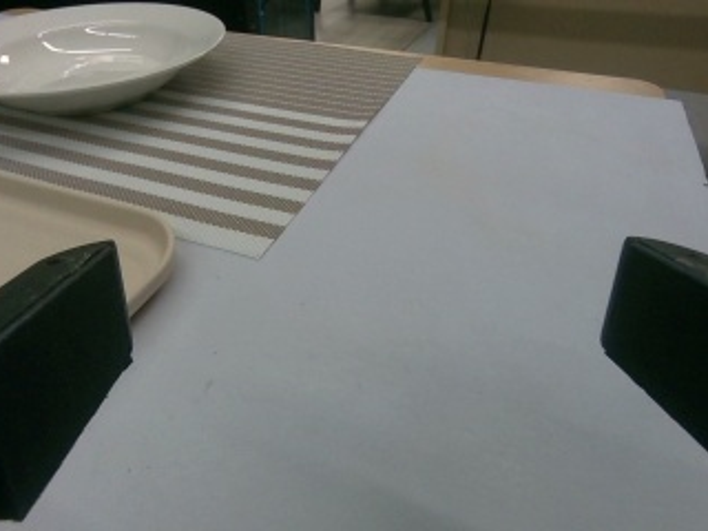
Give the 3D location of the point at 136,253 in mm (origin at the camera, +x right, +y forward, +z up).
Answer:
(-98, 212, 6)

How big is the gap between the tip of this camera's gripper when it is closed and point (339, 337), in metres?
0.074

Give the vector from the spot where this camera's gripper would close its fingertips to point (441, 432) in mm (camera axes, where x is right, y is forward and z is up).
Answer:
(24, 41, -46)

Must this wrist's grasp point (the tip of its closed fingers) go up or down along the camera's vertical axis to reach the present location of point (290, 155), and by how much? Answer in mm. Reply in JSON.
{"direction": "up", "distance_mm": 72}

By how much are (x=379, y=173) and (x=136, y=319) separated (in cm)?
15.3

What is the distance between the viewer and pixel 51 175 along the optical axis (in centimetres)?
26.8

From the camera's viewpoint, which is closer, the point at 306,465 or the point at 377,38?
the point at 306,465

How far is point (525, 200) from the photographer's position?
10.09 inches

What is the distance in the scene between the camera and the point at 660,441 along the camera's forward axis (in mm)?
153

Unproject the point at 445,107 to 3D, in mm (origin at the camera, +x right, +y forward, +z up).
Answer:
(65, 346, 113)

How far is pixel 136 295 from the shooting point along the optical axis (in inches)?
7.06

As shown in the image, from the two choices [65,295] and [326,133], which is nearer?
[65,295]

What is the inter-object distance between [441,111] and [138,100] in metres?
0.219

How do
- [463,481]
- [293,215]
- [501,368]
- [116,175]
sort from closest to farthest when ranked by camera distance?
[463,481]
[501,368]
[293,215]
[116,175]

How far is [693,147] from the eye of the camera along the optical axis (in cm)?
30.5

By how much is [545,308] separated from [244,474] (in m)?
0.130

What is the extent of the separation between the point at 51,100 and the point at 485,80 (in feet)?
1.022

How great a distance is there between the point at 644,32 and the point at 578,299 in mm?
1440

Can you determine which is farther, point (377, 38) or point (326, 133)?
point (377, 38)

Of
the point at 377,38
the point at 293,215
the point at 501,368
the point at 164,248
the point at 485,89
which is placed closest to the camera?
the point at 501,368

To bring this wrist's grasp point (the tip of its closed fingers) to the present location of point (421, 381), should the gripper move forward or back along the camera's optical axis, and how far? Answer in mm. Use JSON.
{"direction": "forward", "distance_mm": 55}

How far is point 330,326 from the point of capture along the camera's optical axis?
7.35 inches

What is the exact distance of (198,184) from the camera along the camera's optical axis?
262mm

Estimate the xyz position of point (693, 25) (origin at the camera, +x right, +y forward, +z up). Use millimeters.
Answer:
(869, 1268, 616)

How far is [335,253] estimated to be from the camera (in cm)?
22.0

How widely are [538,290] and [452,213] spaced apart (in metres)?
0.062

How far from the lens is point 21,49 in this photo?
37.5cm
